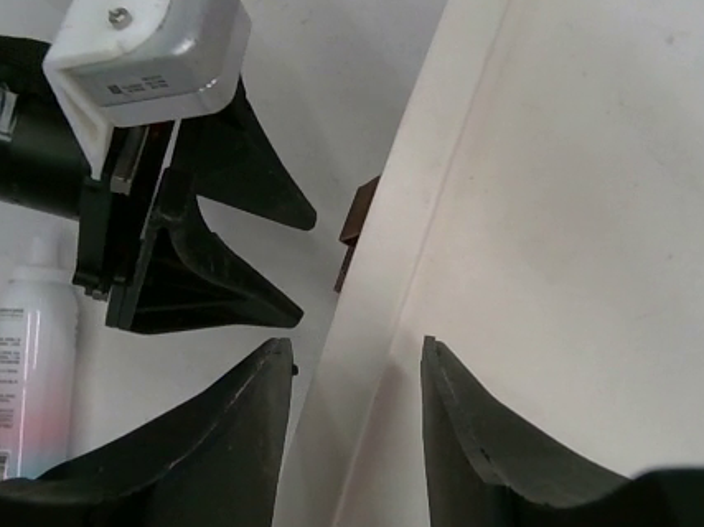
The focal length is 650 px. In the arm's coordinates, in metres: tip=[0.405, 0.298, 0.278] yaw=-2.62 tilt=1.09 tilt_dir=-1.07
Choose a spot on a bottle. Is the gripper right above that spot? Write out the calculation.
Bottle: at (25, 435)
Going straight down, the gripper lands at: (355, 354)
Offset right in the picture ≈ -0.181 m
Offset up in the picture ≈ -0.028 m
Picture right, in the arm's axes = (cos(yaw), sin(yaw)) = (cos(-2.62), sin(-2.62)) = (-0.867, -0.498)
Picture up, in the arm's axes = (-sin(yaw), cos(yaw)) = (0.498, -0.867)
Move = offset right × picture right + offset up × picture up = -0.181 × (-0.867, -0.498) + (-0.028) × (0.498, -0.867) = (0.143, 0.114) m
Goal = tip + move = (0.405, 0.298) + (0.143, 0.114) = (0.548, 0.412) m
Length of the move = √(0.143² + 0.114²) = 0.183 m
Lined up (within 0.02 m)? 0.183 ≥ 0.02, so no
